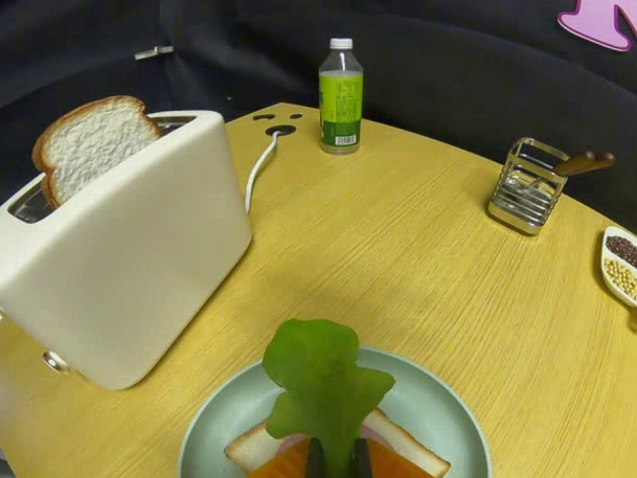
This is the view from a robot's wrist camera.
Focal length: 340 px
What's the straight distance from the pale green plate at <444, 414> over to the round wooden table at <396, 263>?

about 7.2 in

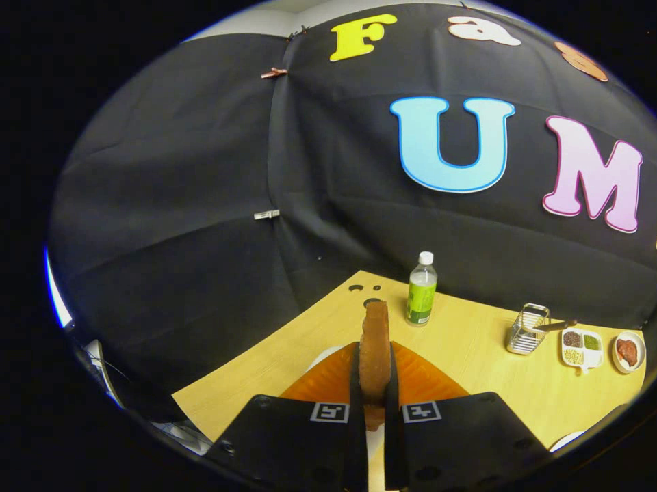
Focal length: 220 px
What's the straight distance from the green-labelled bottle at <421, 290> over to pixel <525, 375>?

about 13.6 in

